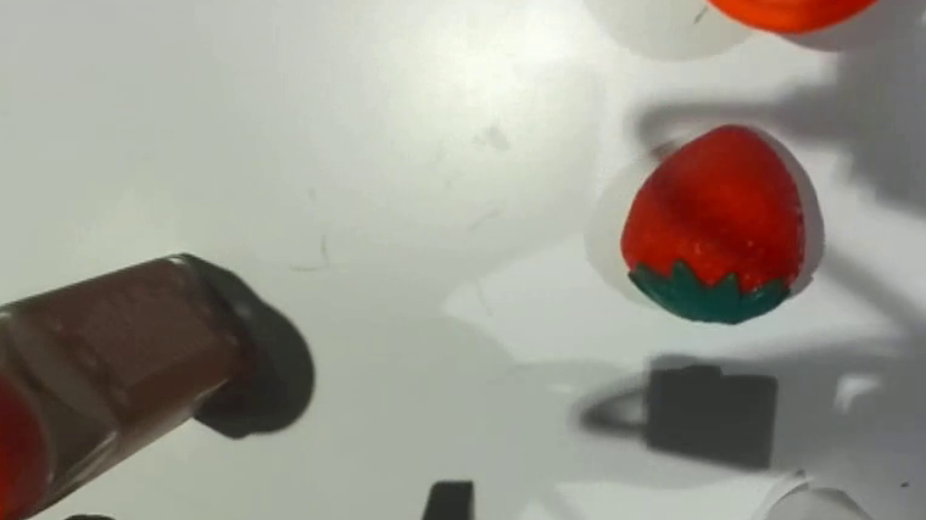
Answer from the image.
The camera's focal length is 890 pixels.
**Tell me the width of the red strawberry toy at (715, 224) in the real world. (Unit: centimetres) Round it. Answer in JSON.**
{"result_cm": 5}

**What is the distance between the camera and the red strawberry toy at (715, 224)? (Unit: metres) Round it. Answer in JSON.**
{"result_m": 0.21}

